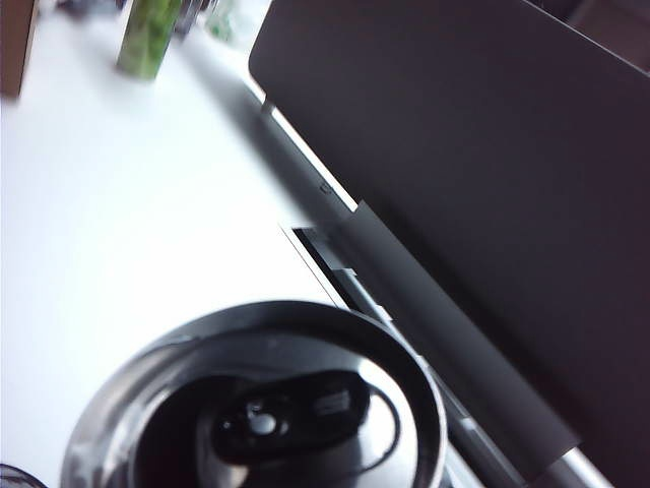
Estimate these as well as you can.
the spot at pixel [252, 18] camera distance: 959 millimeters
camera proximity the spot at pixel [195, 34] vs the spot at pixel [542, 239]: the spot at pixel [542, 239]
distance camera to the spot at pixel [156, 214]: 476 millimeters
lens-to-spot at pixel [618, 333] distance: 432 millimeters
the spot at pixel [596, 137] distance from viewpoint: 442 millimeters
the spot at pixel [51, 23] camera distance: 660 millimeters
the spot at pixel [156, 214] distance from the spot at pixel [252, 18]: 648 millimeters
